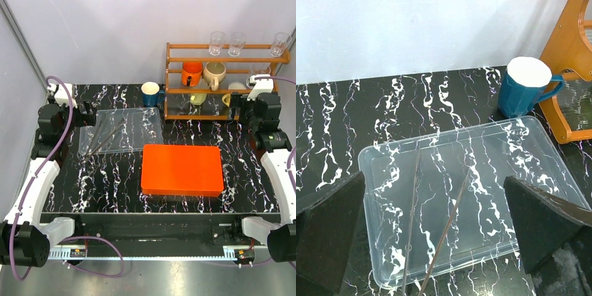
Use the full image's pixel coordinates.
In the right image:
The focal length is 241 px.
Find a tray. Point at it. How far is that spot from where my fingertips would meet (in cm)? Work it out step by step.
Where the fingertips would meet: pixel (436, 181), depth ≈ 14.9 cm
Tray: pixel (537, 160), depth ≈ 48.1 cm
Forward = object depth - fingertip depth = 48.1 - 14.9 = 33.2 cm
Right of the fingertips ≈ 19.9 cm
Down from the fingertips ≈ 0.1 cm
Straight-line distance = √(forward² + right² + down²) = √(33.2² + 19.9² + 0.1²) = 38.7 cm
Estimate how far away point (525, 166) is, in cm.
47.3
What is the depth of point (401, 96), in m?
0.550
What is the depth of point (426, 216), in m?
0.416
